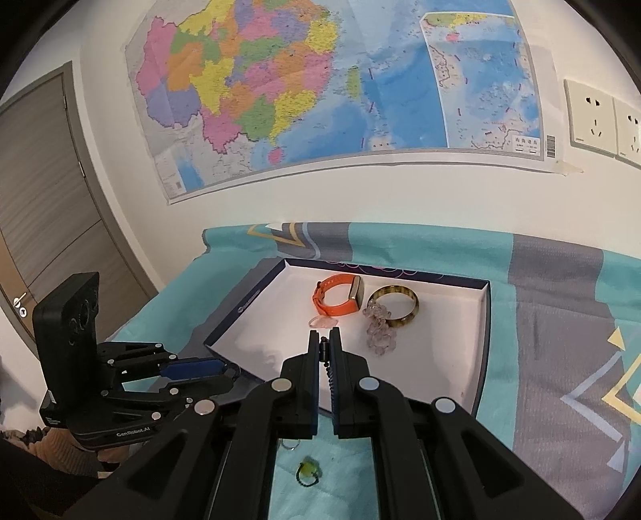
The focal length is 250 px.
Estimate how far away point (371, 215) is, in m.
0.37
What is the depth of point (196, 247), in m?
0.75
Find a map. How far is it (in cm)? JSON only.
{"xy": [243, 89], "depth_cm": 31.6}
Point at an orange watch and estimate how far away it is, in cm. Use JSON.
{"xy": [352, 304], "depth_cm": 28.5}
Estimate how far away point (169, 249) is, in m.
0.90
